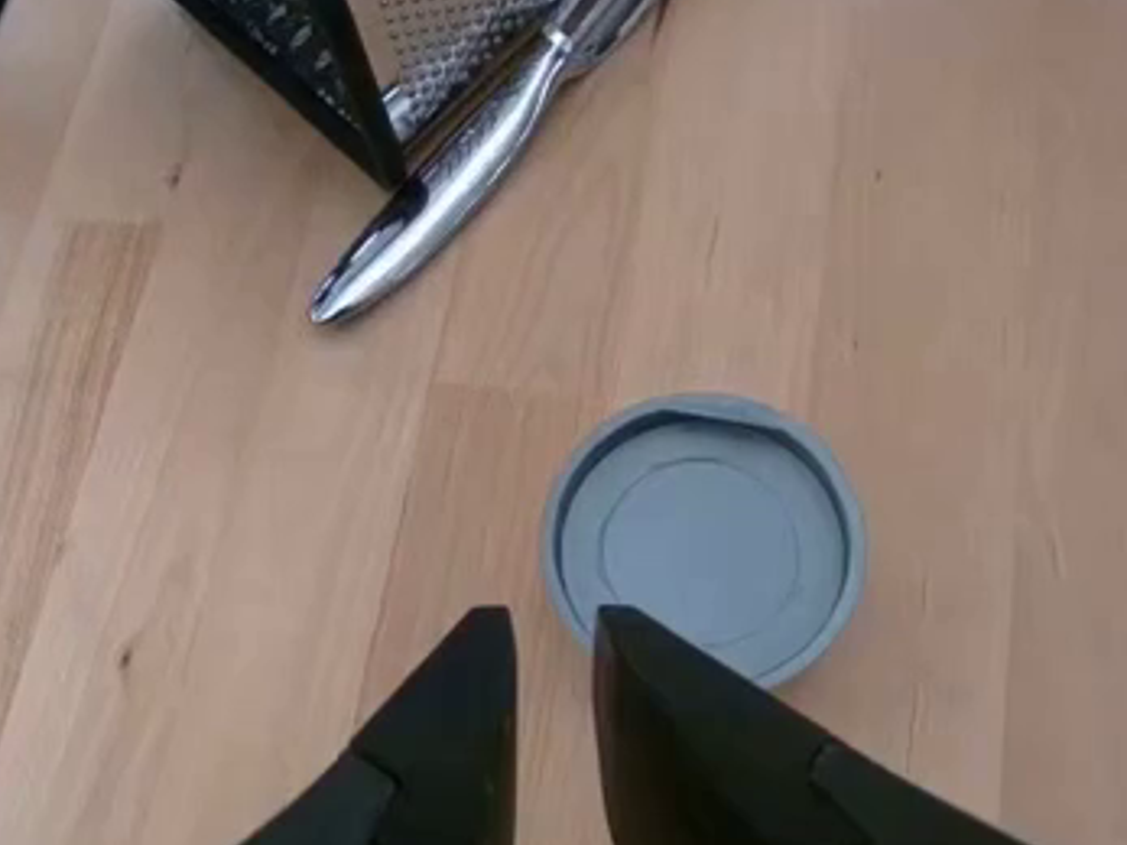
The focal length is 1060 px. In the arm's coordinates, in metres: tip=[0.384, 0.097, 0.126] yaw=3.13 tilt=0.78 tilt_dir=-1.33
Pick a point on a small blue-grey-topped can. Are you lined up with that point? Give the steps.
Small blue-grey-topped can: at (703, 531)
Going straight down, the gripper lands at: (668, 801)
Offset right in the picture ≈ 0.013 m
Offset up in the picture ≈ 0.051 m
Picture right, in the arm's axes = (cos(yaw), sin(yaw)) = (cos(3.13), sin(3.13)) = (-1.000, 0.012)
Picture up, in the arm's axes = (-sin(yaw), cos(yaw)) = (-0.012, -1.000)
Move = offset right × picture right + offset up × picture up = 0.013 × (-1.000, 0.012) + 0.051 × (-0.012, -1.000) = (-0.014, -0.051) m
Target = tip + move = (0.384, 0.097) + (-0.014, -0.051) = (0.370, 0.046) m
Distance to move = √((-0.014)² + (-0.051)²) = 0.053 m
Lined up (within 0.02 m)? 0.053 ≥ 0.02, so no
